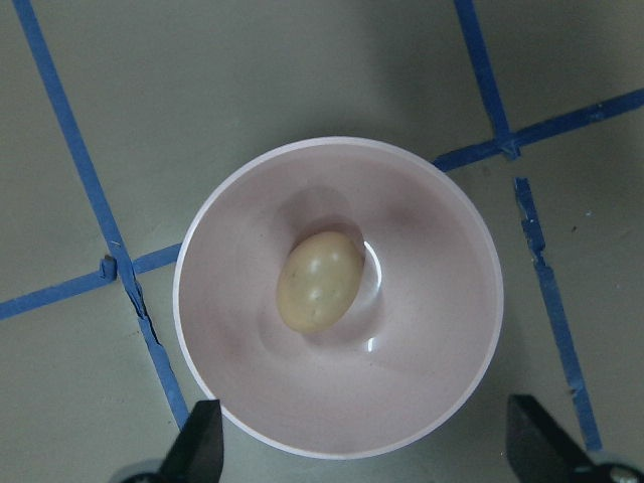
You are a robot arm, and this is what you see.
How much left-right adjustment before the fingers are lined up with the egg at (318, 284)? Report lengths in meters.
I need to move sideways to line up with the egg at (318, 284), and the move is 0.016 m to the left.

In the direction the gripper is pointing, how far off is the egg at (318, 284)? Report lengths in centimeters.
The axial distance from the jaws to the egg at (318, 284) is 8.1 cm.

